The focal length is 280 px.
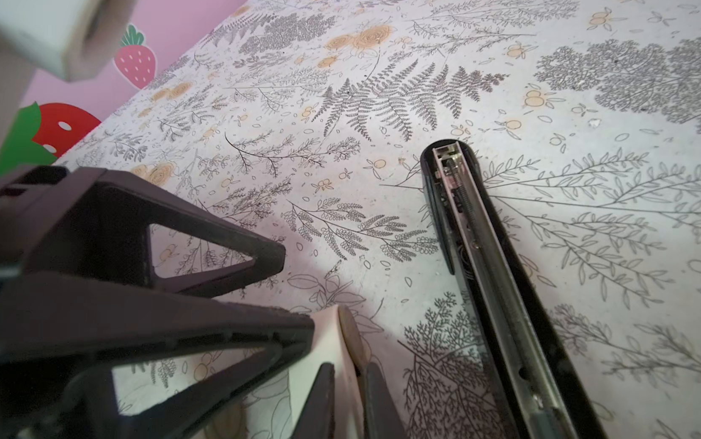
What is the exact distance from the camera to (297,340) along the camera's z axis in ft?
0.330

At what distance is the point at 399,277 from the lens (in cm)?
15.0

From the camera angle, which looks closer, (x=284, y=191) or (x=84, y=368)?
(x=84, y=368)

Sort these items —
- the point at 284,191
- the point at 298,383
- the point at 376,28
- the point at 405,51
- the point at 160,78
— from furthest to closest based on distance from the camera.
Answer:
the point at 160,78, the point at 376,28, the point at 405,51, the point at 284,191, the point at 298,383

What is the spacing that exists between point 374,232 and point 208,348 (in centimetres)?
10.8

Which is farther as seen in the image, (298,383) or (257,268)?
(257,268)

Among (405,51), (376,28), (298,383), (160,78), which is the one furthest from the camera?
(160,78)

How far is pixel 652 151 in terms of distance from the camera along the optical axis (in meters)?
0.146

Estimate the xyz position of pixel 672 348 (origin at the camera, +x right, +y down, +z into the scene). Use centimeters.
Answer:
(11.6, 4.3, 10.3)

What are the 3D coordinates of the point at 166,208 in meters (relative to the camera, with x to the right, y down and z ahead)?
(-0.076, -0.004, 0.117)

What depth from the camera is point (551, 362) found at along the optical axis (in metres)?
0.091

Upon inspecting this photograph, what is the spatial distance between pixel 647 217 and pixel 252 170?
0.249 metres

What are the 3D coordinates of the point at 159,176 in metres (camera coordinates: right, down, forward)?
(-0.193, -0.041, 0.286)

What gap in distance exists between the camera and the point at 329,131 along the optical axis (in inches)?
9.44

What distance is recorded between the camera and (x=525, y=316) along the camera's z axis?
0.100m

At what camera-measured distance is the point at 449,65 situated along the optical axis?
24.0cm

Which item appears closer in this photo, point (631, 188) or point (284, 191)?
point (631, 188)

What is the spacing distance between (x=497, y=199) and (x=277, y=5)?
1.683 feet

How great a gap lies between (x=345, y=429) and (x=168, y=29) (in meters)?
0.669

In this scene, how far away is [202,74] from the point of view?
1.342ft

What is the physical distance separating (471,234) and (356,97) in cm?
17.9

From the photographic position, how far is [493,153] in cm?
17.6

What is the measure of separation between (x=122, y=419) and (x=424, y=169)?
5.91 inches
